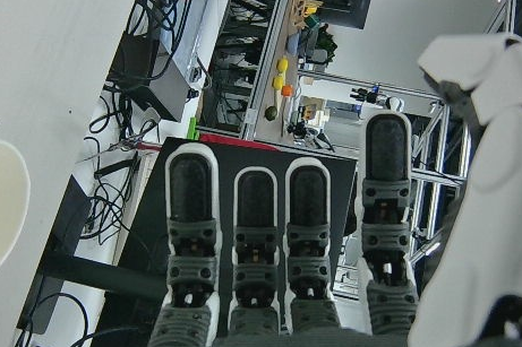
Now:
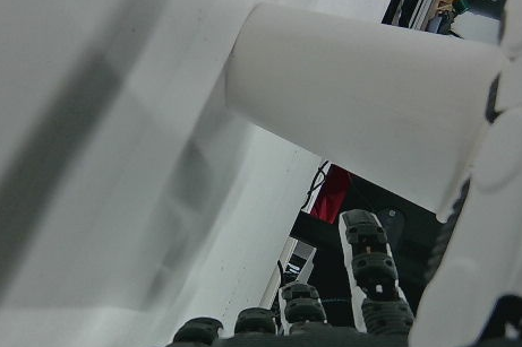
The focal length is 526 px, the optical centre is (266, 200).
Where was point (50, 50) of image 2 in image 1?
out of view
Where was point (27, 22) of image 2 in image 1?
out of view
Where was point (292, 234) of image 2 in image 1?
[58, 276]
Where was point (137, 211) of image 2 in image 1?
out of view
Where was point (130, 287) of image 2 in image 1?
out of view
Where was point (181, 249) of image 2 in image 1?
out of view
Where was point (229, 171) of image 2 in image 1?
out of view
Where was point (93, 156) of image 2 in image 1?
out of view
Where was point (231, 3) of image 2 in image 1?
out of view
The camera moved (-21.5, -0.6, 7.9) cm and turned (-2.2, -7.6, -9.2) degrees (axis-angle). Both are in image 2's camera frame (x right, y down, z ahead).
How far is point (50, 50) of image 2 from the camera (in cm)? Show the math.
Same point in image 1: out of view, so can't triangulate
Depth ≈ 12.1 cm
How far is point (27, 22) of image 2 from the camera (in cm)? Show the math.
Same point in image 1: out of view, so can't triangulate
Depth ≈ 11.1 cm
